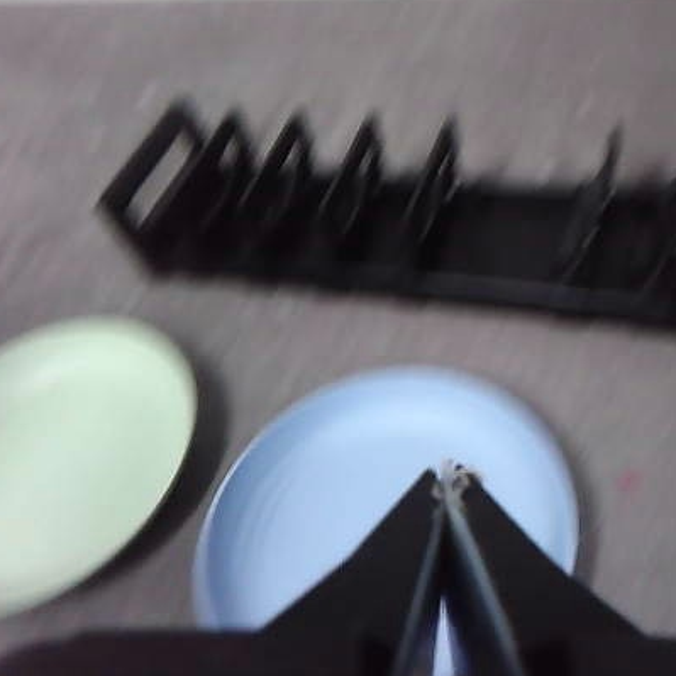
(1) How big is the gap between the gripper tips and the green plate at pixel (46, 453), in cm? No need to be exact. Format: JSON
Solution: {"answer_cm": 45}
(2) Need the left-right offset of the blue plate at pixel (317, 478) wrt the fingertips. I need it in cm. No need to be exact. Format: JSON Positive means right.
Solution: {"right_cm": -8}
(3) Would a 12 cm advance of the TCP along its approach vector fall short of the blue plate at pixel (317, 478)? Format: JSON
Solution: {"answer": true}
